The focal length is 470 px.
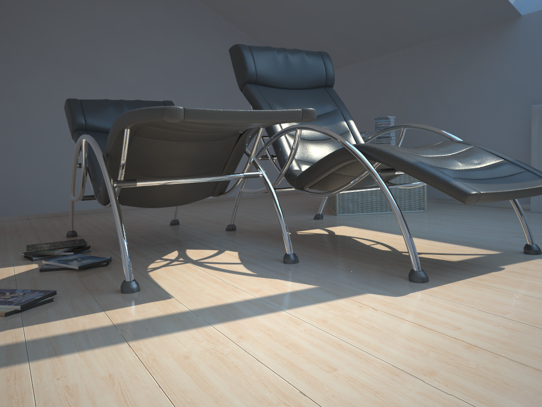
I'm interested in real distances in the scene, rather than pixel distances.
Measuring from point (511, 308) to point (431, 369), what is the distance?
1.81 feet

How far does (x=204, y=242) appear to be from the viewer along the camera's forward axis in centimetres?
287

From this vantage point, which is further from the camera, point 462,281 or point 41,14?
point 41,14

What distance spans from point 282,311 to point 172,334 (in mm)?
368

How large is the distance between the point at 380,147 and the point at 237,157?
81 cm

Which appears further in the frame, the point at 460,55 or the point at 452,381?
the point at 460,55

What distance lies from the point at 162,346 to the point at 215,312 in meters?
0.29

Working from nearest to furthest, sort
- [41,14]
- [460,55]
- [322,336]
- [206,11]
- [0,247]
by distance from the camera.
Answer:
[322,336], [0,247], [460,55], [41,14], [206,11]

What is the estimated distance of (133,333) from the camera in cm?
141

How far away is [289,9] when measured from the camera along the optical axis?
476 cm

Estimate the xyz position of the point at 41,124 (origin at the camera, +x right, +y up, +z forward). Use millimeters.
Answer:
(-2244, 769, 4591)

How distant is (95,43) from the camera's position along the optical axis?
189 inches

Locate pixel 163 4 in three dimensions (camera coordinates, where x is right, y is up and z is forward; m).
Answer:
(-1.17, 2.16, 5.11)

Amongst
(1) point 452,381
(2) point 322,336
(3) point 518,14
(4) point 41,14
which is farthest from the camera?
(4) point 41,14

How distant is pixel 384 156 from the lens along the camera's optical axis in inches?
78.7

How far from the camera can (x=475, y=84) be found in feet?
13.2

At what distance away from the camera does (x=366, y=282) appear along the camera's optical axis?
184cm

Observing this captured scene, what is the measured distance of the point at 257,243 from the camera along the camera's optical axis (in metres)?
2.78

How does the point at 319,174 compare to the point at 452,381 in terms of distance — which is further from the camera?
the point at 319,174

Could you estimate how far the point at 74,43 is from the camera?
15.4 feet

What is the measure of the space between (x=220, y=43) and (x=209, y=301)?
440 centimetres

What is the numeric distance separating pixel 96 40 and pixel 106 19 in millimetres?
248

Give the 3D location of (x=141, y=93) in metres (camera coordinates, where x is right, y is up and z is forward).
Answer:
(-1.40, 1.18, 5.05)
